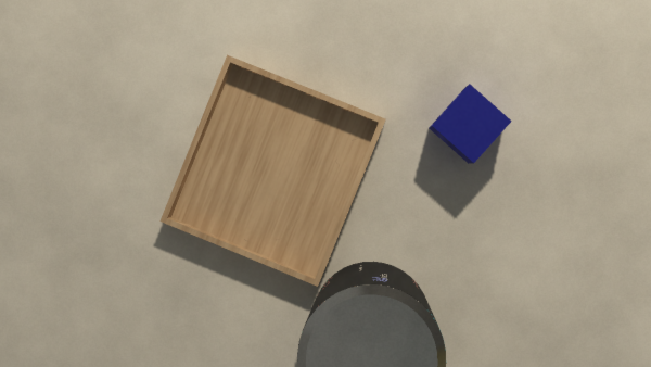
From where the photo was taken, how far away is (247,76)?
556 millimetres

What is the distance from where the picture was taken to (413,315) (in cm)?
43.4

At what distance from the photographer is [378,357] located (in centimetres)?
43.5

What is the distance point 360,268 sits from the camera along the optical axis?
515 millimetres

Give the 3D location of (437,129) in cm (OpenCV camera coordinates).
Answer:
(6.0, -2.8, 52.5)

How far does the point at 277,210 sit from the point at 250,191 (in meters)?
0.018

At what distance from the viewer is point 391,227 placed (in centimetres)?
55.6

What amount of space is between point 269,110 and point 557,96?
0.161m

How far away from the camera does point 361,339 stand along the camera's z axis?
43.6 centimetres

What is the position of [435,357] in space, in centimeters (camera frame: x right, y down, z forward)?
(4.8, 7.6, 43.4)

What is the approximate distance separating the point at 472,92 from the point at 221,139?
142 millimetres

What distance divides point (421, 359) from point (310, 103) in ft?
0.585

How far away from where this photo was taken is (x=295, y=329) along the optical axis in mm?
559

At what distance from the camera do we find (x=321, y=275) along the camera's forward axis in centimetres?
54.4

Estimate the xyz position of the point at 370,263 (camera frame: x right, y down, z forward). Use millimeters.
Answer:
(25, 44, 541)

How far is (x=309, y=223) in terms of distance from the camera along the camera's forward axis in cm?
55.5
